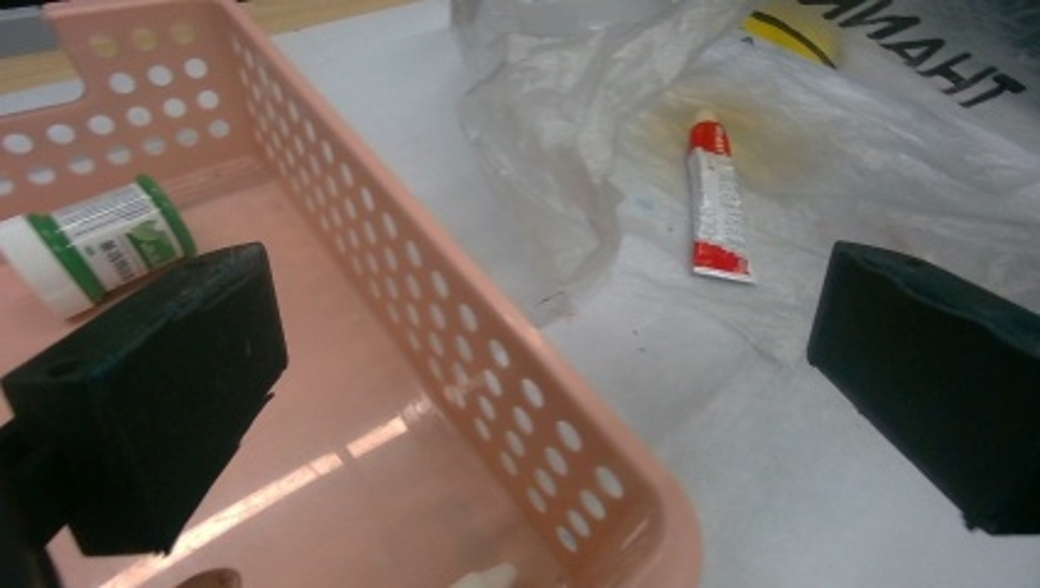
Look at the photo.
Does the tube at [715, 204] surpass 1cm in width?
Yep.
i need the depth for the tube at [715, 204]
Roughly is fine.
I'd say 29cm.
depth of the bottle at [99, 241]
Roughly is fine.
I'd estimate 20cm.
